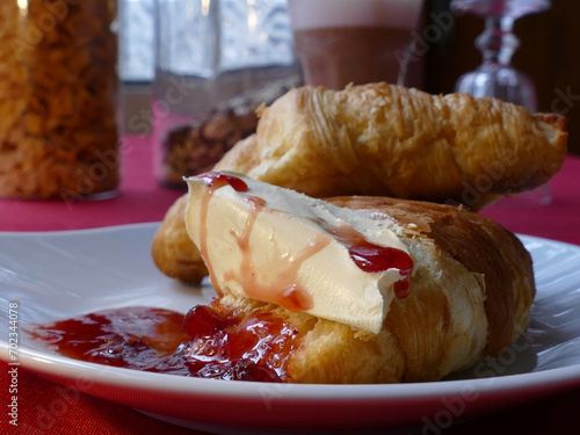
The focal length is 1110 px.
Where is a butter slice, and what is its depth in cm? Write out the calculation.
Pixel: (290, 249)
Endpoints: (188, 210), (392, 291)
Apparent size = √((392 - 188)² + (291 - 210)²) = 219 px
Actual size ≈ 5.4 cm
Depth = focal length × actual size / apparent size = 1110 × 5.4 / 219 = 27.4 cm
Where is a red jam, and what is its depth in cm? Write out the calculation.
Pixel: (176, 342)
Endpoints: (28, 331), (297, 345)
Apparent size = √((297 - 28)² + (345 - 331)²) = 269 px
Actual size ≈ 6.9 cm
Depth = focal length × actual size / apparent size = 1110 × 6.9 / 269 = 28.5 cm
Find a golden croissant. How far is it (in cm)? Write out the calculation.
Pixel: (382, 153)
Endpoints: (169, 209), (563, 125)
Apparent size = √((563 - 169)² + (209 - 125)²) = 403 px
Actual size ≈ 12.8 cm
Depth = focal length × actual size / apparent size = 1110 × 12.8 / 403 = 35.3 cm
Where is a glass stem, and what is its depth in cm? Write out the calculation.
Pixel: (498, 41)
Endpoints: (494, 65), (500, 16)
Apparent size = √((500 - 494)² + (65 - 16)²) = 49 px
Actual size ≈ 2.9 cm
Depth = focal length × actual size / apparent size = 1110 × 2.9 / 49 = 65.7 cm
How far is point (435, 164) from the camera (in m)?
0.354
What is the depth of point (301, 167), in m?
0.341
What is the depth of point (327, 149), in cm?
34.1
